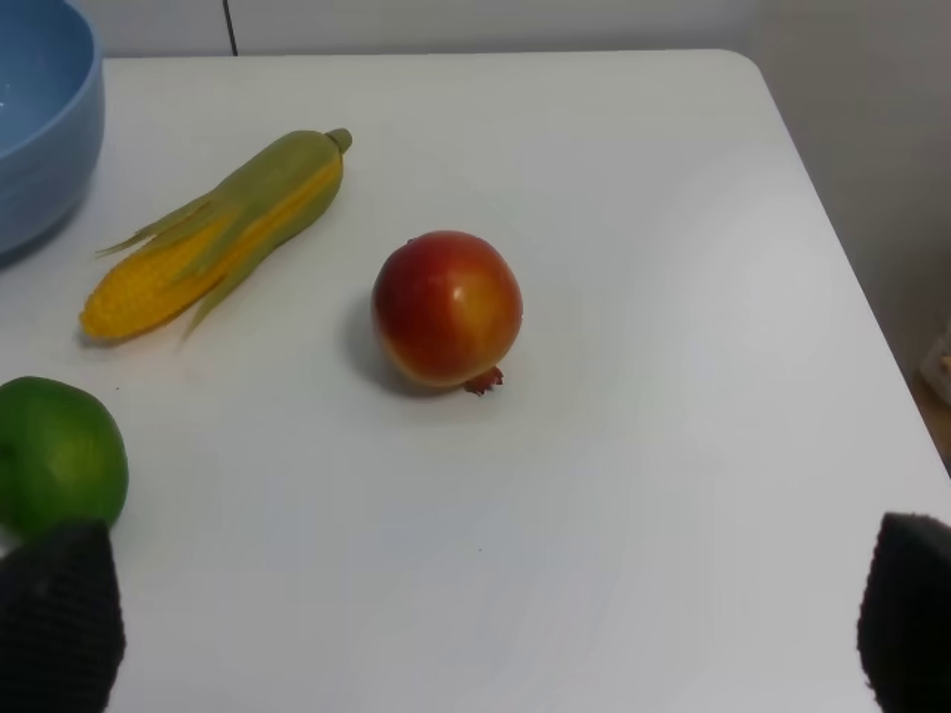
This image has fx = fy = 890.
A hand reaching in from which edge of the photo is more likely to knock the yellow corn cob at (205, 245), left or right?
Left.

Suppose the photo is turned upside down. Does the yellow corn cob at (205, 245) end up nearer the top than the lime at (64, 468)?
No.

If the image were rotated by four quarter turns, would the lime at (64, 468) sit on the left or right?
Left.

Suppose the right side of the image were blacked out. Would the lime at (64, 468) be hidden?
No.

